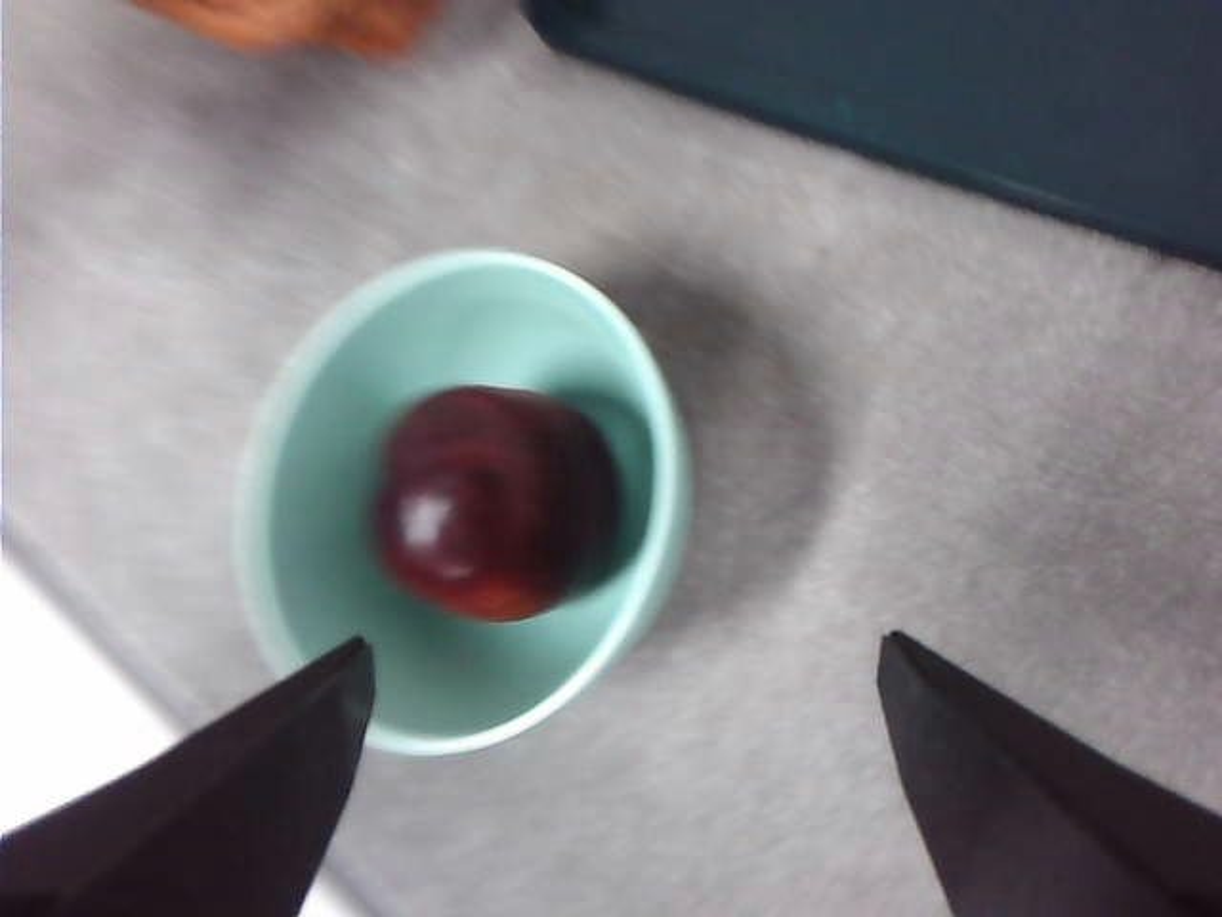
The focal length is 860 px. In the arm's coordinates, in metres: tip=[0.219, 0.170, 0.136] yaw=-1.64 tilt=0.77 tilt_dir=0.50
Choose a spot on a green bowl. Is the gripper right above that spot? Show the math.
Green bowl: pixel (447, 319)
Going straight down, the gripper lands at: (823, 673)
Gap right in the image ~ -0.092 m
Gap up in the image ~ 0.095 m
Image right, in the arm's axes = (cos(yaw), sin(yaw)) = (cos(-1.64), sin(-1.64)) = (-0.069, -0.998)
Image up, in the arm's axes = (-sin(yaw), cos(yaw)) = (0.998, -0.069)
Move = gap right * image right + gap up * image up = -0.092 * (-0.069, -0.998) + 0.095 * (0.998, -0.069) = (0.101, 0.085) m
Target = tip + move = (0.219, 0.170) + (0.101, 0.085) = (0.320, 0.255) m
Length of the move = sqrt(0.101**2 + 0.085**2) = 0.132 m
Lined up (within 0.02 m)? 0.132 >= 0.02, so no
